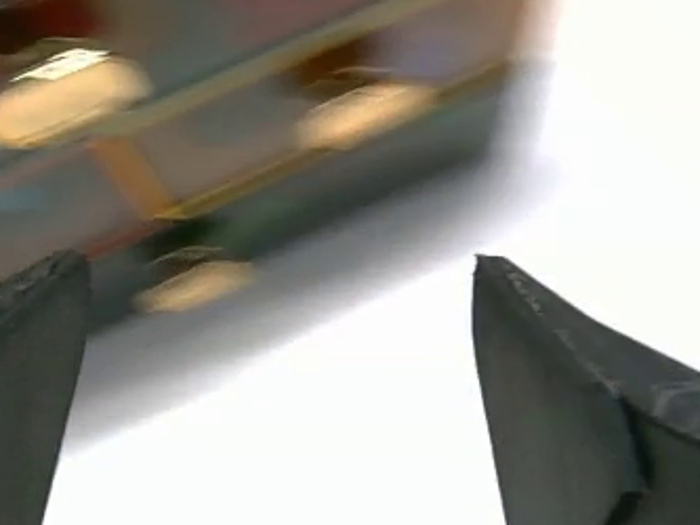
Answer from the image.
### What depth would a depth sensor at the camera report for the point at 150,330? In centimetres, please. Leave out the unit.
38.9

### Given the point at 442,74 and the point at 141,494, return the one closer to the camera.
point at 442,74

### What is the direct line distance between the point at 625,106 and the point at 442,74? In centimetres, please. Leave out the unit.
15.3

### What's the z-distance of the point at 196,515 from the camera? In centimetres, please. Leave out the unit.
36.1

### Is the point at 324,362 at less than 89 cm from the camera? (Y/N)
Y

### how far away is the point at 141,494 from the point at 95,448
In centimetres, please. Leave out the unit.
3.0

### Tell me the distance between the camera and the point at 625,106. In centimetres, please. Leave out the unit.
41.1

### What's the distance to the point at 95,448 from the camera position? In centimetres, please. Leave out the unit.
37.2

